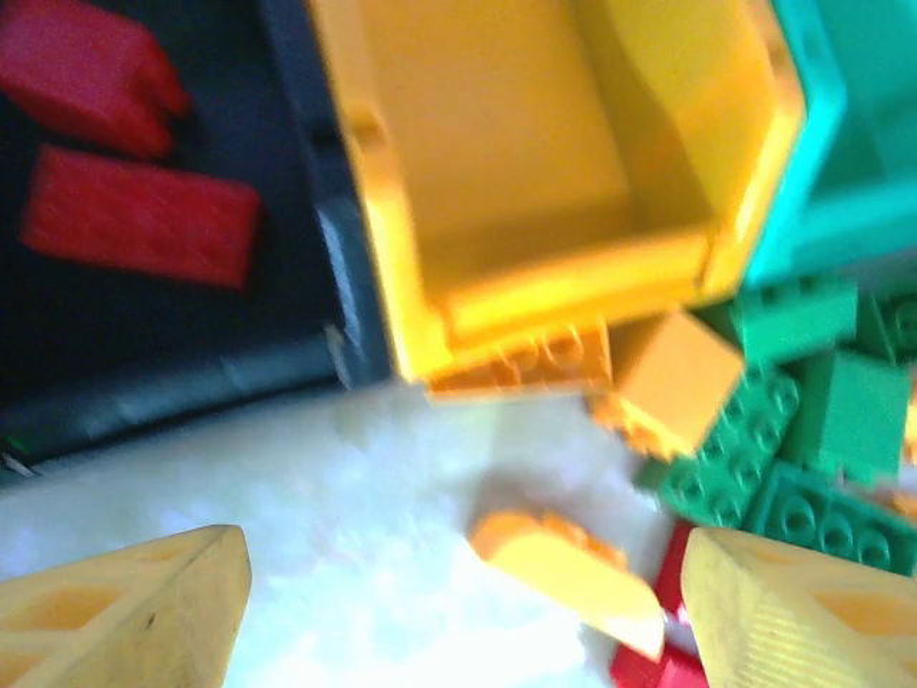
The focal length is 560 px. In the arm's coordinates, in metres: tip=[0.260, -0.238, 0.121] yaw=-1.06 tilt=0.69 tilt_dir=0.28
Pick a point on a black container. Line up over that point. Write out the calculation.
Black container: pixel (172, 381)
Where the gripper would land: (411, 472)
Error right in the image: about -0.069 m
Error up in the image: about 0.027 m
Image right, in the arm's axes = (cos(yaw), sin(yaw)) = (cos(-1.06), sin(-1.06)) = (0.489, -0.872)
Image up, in the arm's axes = (-sin(yaw), cos(yaw)) = (0.872, 0.489)
Move = error right * image right + error up * image up = -0.069 * (0.489, -0.872) + 0.027 * (0.872, 0.489) = (-0.010, 0.073) m
Target = tip + move = (0.260, -0.238) + (-0.010, 0.073) = (0.250, -0.165) m
Distance to move = sqrt((-0.010)^2 + 0.073^2) = 0.074 m
Lined up before moving (within 0.02 m)? 0.074 >= 0.02, so no
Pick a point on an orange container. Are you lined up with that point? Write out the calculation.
Orange container: pixel (545, 156)
Where the gripper would land: (411, 472)
Error right in the image: about 0.048 m
Error up in the image: about 0.121 m
Image right, in the arm's axes = (cos(yaw), sin(yaw)) = (cos(-1.06), sin(-1.06)) = (0.489, -0.872)
Image up, in the arm's axes = (-sin(yaw), cos(yaw)) = (0.872, 0.489)
Move = error right * image right + error up * image up = 0.048 * (0.489, -0.872) + 0.121 * (0.872, 0.489) = (0.129, 0.017) m
Target = tip + move = (0.260, -0.238) + (0.129, 0.017) = (0.389, -0.221) m
Distance to move = sqrt(0.129^2 + 0.017^2) = 0.130 m
Lined up (within 0.02 m)? 0.130 >= 0.02, so no
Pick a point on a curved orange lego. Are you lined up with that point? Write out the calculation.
Curved orange lego: pixel (565, 565)
Where the gripper would land: (411, 472)
Error right in the image: about 0.045 m
Error up in the image: about -0.025 m
Image right, in the arm's axes = (cos(yaw), sin(yaw)) = (cos(-1.06), sin(-1.06)) = (0.489, -0.872)
Image up, in the arm's axes = (-sin(yaw), cos(yaw)) = (0.872, 0.489)
Move = error right * image right + error up * image up = 0.045 * (0.489, -0.872) + (-0.025) * (0.872, 0.489) = (0.000, -0.051) m
Target = tip + move = (0.260, -0.238) + (0.000, -0.051) = (0.260, -0.289) m
Distance to move = sqrt(0.000^2 + (-0.051)^2) = 0.051 m
Lined up (within 0.02 m)? 0.051 >= 0.02, so no
